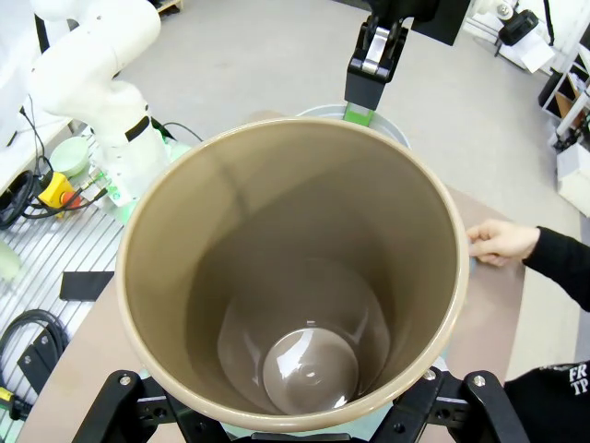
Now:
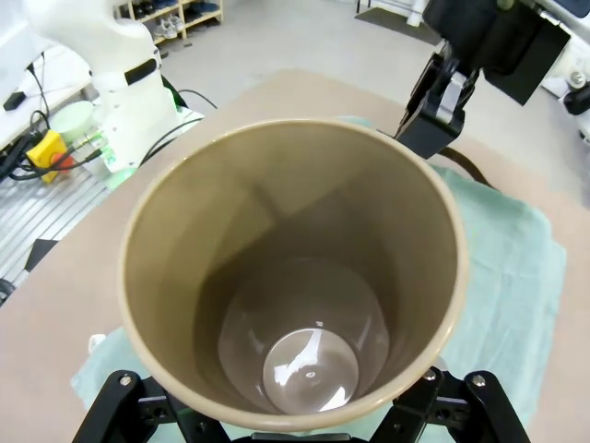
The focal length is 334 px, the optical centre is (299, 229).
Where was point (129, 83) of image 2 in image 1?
[129, 140]
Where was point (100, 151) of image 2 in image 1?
[105, 190]
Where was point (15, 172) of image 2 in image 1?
[26, 211]
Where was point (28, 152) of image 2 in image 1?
[39, 195]
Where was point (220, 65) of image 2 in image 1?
[185, 57]
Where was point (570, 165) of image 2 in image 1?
[527, 136]
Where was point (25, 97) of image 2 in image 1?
[17, 133]
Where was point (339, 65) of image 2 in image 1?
[300, 49]
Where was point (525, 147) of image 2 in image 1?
[482, 120]
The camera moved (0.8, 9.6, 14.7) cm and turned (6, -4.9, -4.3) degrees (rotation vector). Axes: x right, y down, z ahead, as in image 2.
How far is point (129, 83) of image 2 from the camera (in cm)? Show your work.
Same point in image 1: (129, 140)
Lens distortion: too large to triangulate
Depth: about 42.4 cm
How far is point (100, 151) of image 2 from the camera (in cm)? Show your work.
Same point in image 1: (105, 190)
Lens distortion: too large to triangulate
Depth: about 51.4 cm
